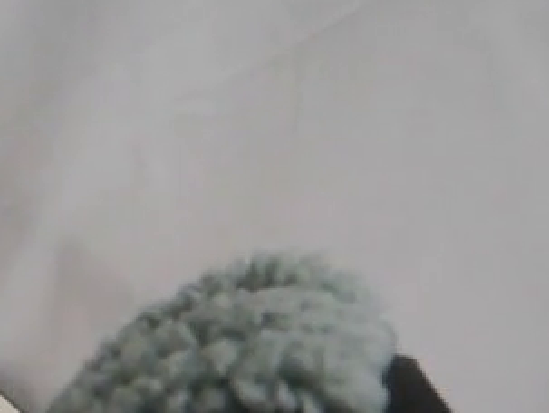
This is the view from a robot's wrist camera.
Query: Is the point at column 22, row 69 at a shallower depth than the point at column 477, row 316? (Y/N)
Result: N.
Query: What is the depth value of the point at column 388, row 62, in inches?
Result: 17.5 inches.
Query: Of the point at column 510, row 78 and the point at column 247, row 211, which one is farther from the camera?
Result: The point at column 247, row 211.
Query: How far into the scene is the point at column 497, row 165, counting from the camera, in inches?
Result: 17.1 inches.
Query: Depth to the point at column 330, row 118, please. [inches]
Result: 18.3 inches.
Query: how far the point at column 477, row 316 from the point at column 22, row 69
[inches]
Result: 11.7 inches.
